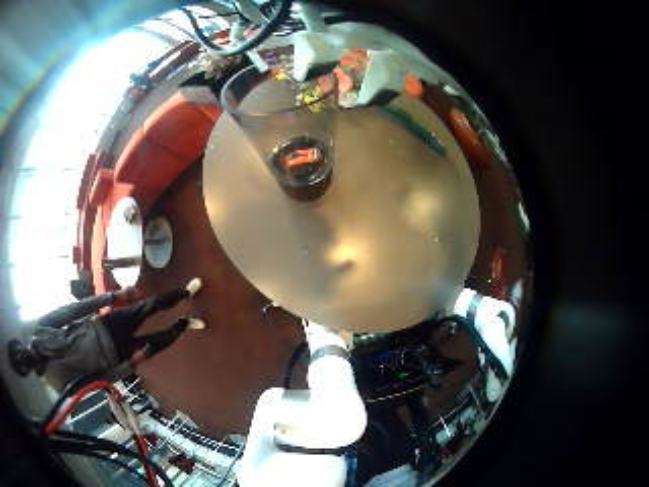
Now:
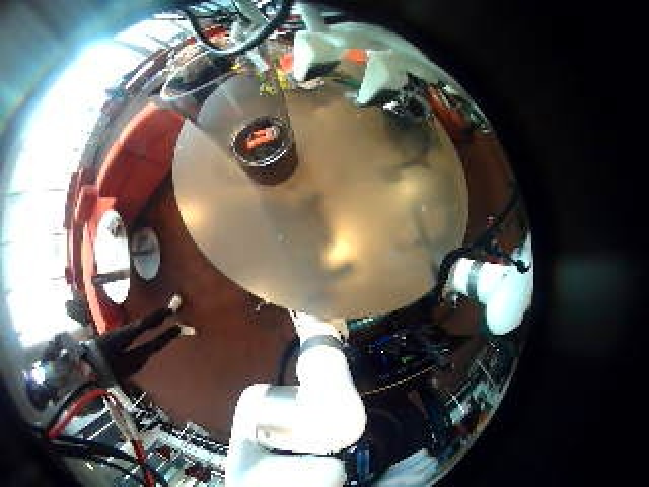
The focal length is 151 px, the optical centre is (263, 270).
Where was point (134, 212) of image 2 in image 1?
[151, 201]
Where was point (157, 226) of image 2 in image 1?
[172, 217]
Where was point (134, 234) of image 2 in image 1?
[149, 223]
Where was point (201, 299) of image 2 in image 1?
[210, 294]
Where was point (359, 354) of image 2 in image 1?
[360, 366]
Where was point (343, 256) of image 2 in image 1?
[360, 275]
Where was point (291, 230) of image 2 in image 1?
[314, 245]
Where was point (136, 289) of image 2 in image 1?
[145, 276]
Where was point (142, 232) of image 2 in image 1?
[157, 221]
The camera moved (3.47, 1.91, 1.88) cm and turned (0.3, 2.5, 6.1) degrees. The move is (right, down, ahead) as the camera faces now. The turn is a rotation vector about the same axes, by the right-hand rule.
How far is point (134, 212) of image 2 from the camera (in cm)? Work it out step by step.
Match in image 1: (151, 201)
Lens distortion: too large to triangulate
Depth by eye ~ 129.0 cm
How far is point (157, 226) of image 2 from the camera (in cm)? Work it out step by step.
Match in image 1: (172, 217)
Lens distortion: too large to triangulate
Depth by eye ~ 139.8 cm
